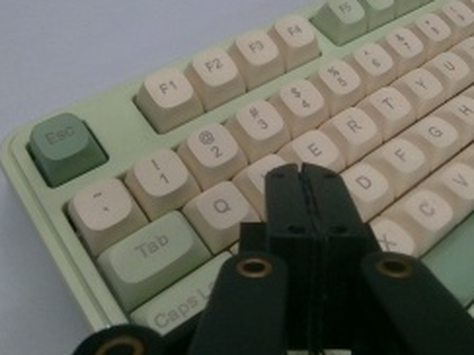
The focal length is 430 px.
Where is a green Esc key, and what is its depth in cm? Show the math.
Position in the image: (65, 147)
Edge pixels: (35, 161), (91, 133)
Apparent span = sqrt((91 - 35)^2 + (161 - 133)^2) = 63 px
True span ≈ 1.8 cm
Depth = focal length * true span / apparent span = 430 * 1.8 / 63 = 12.3 cm
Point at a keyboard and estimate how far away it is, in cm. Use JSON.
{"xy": [463, 82], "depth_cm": 17.2}
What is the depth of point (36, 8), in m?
0.22
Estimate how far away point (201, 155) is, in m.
0.13
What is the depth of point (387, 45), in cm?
17.3
